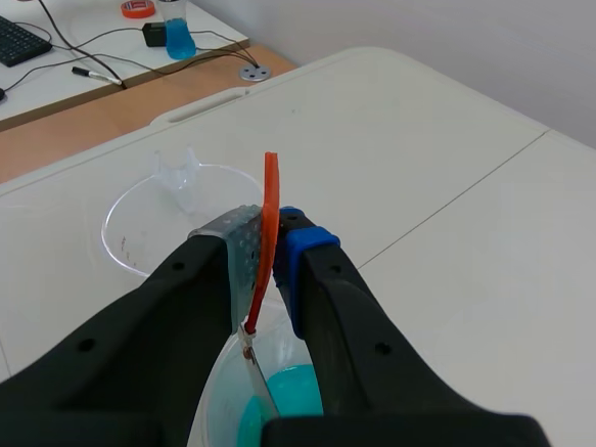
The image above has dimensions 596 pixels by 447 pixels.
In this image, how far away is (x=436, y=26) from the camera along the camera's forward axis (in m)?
0.634

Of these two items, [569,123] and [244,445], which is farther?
[569,123]

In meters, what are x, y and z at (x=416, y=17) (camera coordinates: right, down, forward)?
(0.199, -0.346, 0.654)

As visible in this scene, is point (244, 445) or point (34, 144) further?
point (34, 144)

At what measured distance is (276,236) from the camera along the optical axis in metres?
0.117

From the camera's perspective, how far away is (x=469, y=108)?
462mm

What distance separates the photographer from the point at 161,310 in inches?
2.97

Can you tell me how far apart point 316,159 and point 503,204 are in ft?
0.599

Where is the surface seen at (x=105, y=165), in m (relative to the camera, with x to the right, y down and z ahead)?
(-0.187, -0.057, 0.391)

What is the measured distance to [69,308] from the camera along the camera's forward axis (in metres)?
0.294

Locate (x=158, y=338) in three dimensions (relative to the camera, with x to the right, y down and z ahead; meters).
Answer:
(-0.026, 0.021, 0.075)

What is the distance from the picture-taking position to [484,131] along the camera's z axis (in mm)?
434

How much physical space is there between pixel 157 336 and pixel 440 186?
348 mm

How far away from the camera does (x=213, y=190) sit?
0.374 metres

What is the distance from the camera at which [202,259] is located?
9.2 centimetres

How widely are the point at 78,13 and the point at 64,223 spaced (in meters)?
1.077

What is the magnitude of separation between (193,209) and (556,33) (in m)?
0.516

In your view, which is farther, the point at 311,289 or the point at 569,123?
the point at 569,123

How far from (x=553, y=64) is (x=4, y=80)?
1.075 meters

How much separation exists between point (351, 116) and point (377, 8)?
0.372m

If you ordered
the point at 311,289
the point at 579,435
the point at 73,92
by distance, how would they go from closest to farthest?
the point at 311,289 → the point at 579,435 → the point at 73,92

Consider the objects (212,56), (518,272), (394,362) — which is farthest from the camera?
(212,56)

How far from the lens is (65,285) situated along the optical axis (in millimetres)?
306
